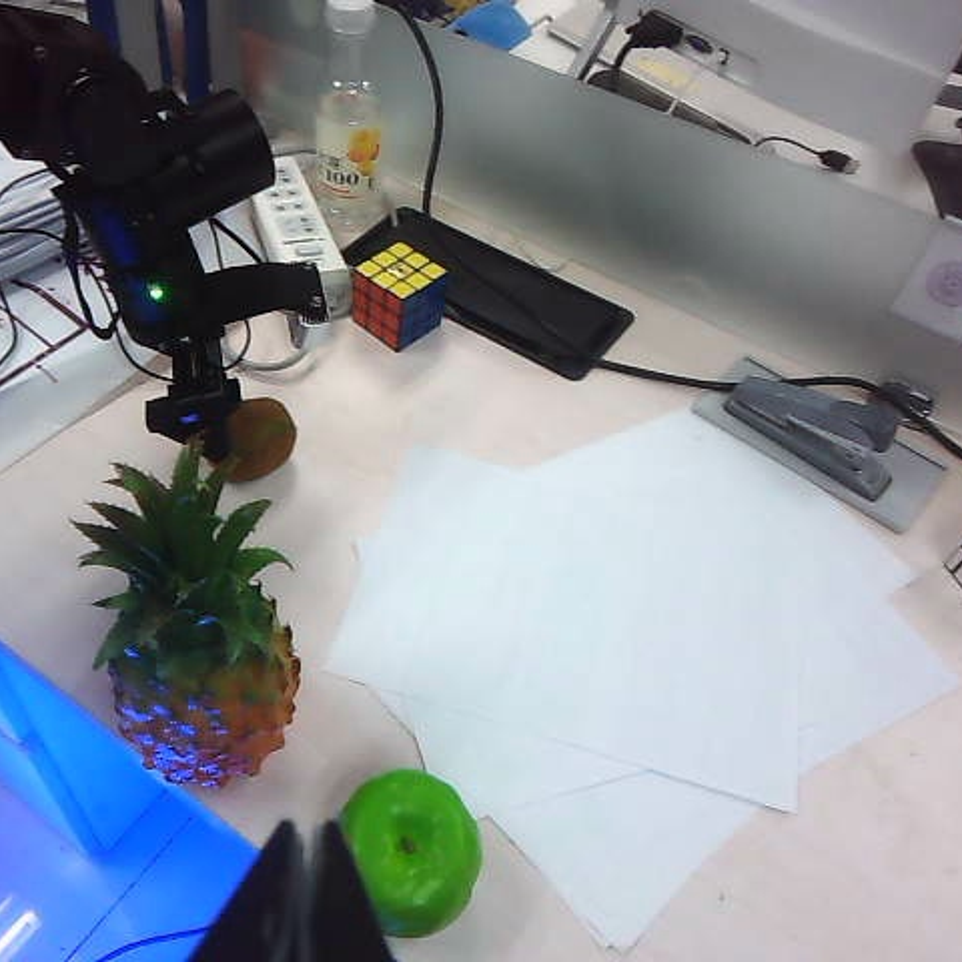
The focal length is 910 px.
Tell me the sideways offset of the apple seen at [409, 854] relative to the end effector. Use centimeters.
1.3 cm to the right
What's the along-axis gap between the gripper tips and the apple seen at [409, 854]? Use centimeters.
23.3 cm
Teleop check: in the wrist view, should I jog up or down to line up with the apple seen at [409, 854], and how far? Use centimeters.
32.3 cm down
